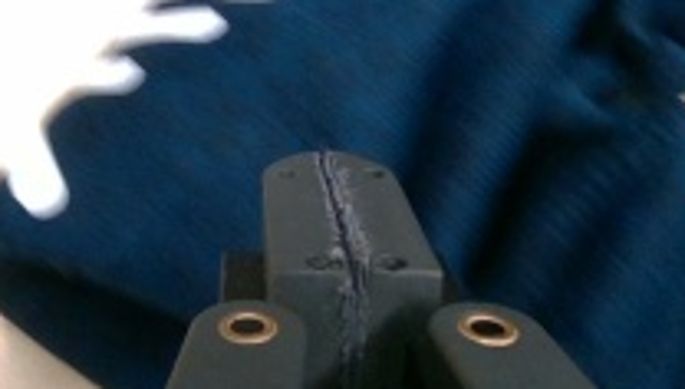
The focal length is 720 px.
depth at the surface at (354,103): 6.6 inches
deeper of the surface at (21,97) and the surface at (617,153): the surface at (21,97)
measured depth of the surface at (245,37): 6.9 inches
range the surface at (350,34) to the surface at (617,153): 2.8 inches
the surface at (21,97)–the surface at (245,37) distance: 3.2 inches
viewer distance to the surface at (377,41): 6.9 inches
